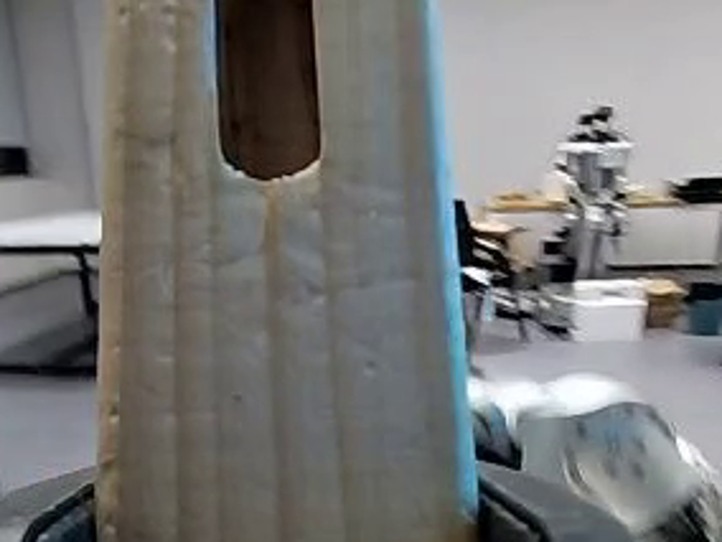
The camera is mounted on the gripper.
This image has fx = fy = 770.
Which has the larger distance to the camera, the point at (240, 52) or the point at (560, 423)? The point at (560, 423).
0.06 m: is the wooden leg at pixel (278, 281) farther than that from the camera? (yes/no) Yes.
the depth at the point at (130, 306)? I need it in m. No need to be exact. Approx. 0.08 m.
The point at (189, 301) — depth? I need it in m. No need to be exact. Approx. 0.08 m.
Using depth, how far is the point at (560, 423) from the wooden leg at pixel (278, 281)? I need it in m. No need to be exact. Approx. 0.35 m.
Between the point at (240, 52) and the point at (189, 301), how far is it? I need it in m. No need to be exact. Approx. 0.04 m.
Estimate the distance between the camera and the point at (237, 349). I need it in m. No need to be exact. Approx. 0.08 m.
